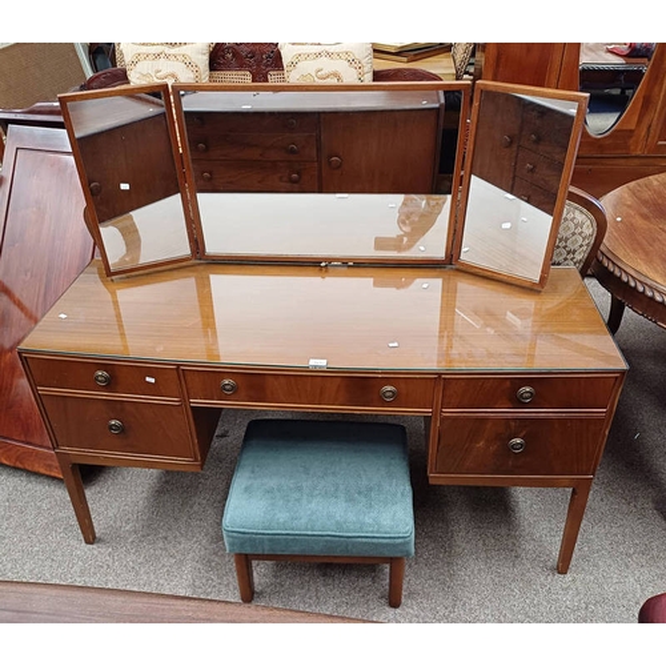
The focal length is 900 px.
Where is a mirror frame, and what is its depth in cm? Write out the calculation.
Location: (458, 168)
Endpoints: (79, 168), (570, 172)
Span in pixels = sqrt((570 - 79)^2 + (172 - 168)^2) = 491 px
Physical span ≈ 127.2 cm
Depth = focal length * physical span / span in pixels = 900 * 127.2 / 491 = 233.2 cm
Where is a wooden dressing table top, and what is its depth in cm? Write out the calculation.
Location: (329, 319)
Endpoints: (47, 313), (606, 329)
Span in pixels = sqrt((606 - 47)^2 + (329 - 313)^2) = 559 px
Physical span ≈ 141.2 cm
Depth = focal length * physical span / span in pixels = 900 * 141.2 / 559 = 227.3 cm
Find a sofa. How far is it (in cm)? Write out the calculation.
Location: (252, 63)
Endpoints: (81, 87), (468, 60)
Span in pixels = sqrt((468 - 81)^2 + (87 - 60)^2) = 388 px
Physical span ≈ 174.9 cm
Depth = focal length * physical span / span in pixels = 900 * 174.9 / 388 = 405.7 cm
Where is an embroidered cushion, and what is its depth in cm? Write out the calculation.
Location: (328, 61)
Endpoints: (283, 61), (372, 63)
Span in pixels = sqrt((372 - 283)^2 + (63 - 61)^2) = 89 px
Physical span ≈ 37.3 cm
Depth = focal length * physical span / span in pixels = 900 * 37.3 / 89 = 377.2 cm
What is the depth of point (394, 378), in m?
2.155
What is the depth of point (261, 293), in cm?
236.6
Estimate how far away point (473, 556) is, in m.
2.563
